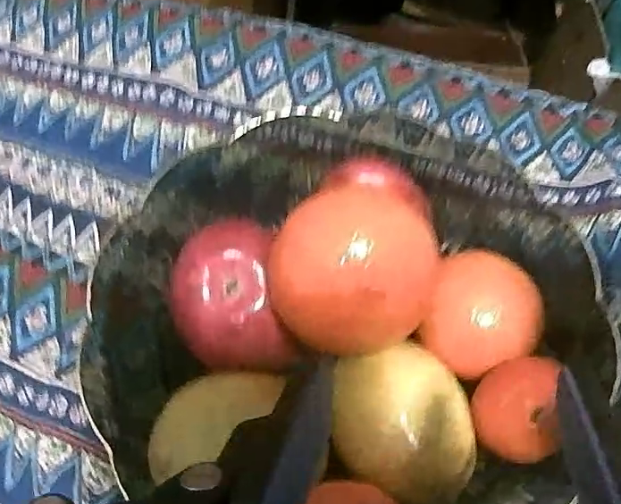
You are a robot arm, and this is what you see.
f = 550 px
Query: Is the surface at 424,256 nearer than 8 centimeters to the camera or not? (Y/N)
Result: N
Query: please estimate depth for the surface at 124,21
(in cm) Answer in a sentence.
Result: Seen from the camera, the surface at 124,21 lies at a depth of 37.2 centimeters.
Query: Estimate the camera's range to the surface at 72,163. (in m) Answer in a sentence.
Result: The surface at 72,163 lies at roughly 0.329 meters from the camera.
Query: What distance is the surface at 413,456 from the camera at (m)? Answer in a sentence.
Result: The distance between the lens and the surface at 413,456 is 0.193 meters.
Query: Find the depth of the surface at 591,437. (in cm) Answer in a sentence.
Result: The camera sees the surface at 591,437 at a depth of 8.3 centimeters.
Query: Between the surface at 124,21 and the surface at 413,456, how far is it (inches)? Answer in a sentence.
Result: The distance of the surface at 413,456 from the surface at 124,21 is about 13.9 inches.
